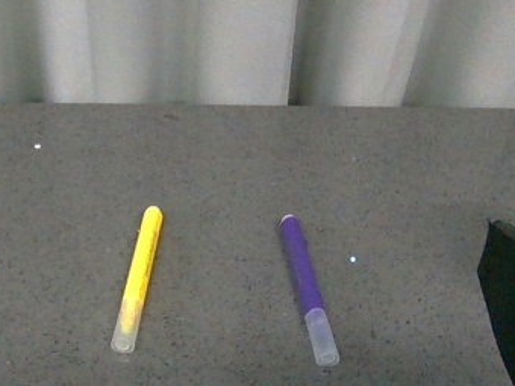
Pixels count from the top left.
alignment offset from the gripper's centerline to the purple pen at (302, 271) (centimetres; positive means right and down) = (9, 25)
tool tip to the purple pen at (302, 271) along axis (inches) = 10
